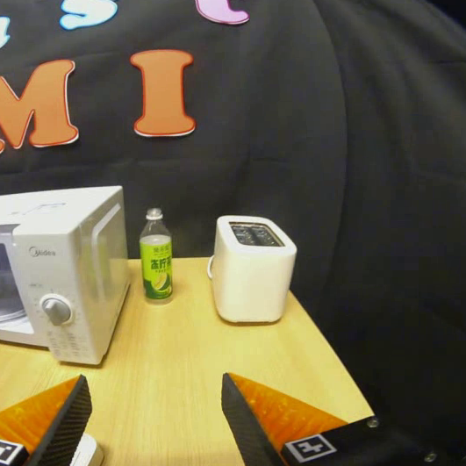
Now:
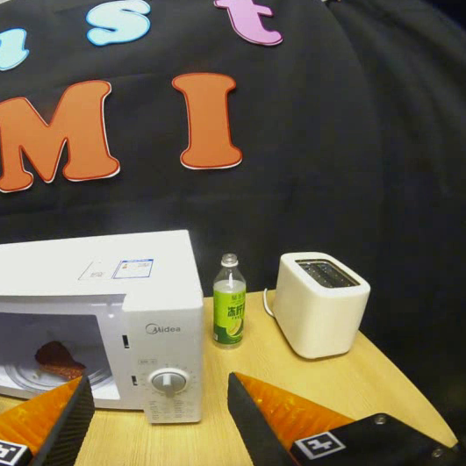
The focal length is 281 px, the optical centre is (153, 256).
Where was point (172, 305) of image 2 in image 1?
[49, 231]
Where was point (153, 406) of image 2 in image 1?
[51, 339]
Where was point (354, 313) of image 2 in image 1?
[279, 276]
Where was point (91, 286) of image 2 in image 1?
[3, 219]
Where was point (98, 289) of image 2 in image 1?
[6, 221]
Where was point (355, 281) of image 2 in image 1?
[282, 243]
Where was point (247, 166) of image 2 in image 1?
[199, 134]
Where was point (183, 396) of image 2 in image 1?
[74, 329]
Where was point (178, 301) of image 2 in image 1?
[57, 228]
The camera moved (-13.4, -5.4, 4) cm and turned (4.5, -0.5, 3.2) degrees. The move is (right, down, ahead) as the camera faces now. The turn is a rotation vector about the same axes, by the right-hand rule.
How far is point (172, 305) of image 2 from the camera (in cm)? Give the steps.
Same point in image 1: (49, 231)
Lens distortion: too large to triangulate
Estimated depth ≈ 26.1 cm
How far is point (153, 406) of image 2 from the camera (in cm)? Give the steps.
Same point in image 1: (51, 339)
Lens distortion: too large to triangulate
Estimated depth ≈ 31.4 cm
